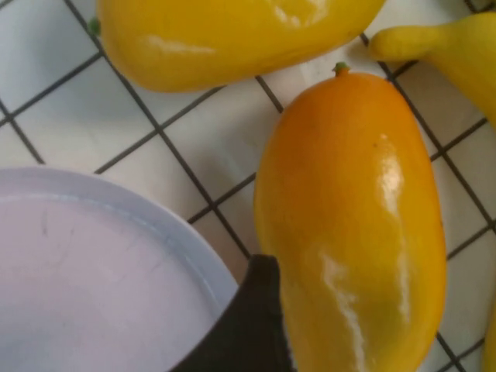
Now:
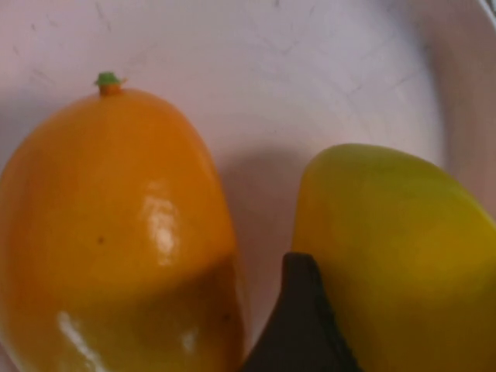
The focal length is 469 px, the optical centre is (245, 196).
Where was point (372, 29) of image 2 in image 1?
[128, 229]
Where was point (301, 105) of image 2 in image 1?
[89, 293]
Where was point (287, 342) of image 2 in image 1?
on the gripper
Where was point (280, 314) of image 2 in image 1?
on the gripper
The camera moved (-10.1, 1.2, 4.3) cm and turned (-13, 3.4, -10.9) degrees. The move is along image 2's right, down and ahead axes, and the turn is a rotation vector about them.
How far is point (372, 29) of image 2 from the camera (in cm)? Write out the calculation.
Match in image 1: (128, 229)
Lens distortion: small
Without the rotation = (128, 229) rotated by (13, -3.4, 10.9) degrees = (102, 96)
Shift in x = 102 - 372 = -270 px
Pixels from centre = 102 - 245 = -143 px
Depth = (focal length * move right - pixels from centre * move ahead) / shift = (469 * (-10.1) - (-143) * 4.3) / (-270) = (-4736.9 - (-614.9)) / (-270) = -4122 / (-270) = 15.3 cm
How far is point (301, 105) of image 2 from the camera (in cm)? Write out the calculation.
Match in image 1: (89, 293)
Lens distortion: small
Without the rotation = (89, 293) rotated by (13, -3.4, 10.9) degrees = (54, 153)
Shift in x = 54 - 301 = -247 px
Pixels from centre = 54 - 245 = -191 px
Depth = (focal length * move right - pixels from centre * move ahead) / shift = (469 * (-10.1) - (-191) * 4.3) / (-247) = (-4736.9 - (-821.3)) / (-247) = -3915.6 / (-247) = 15.9 cm
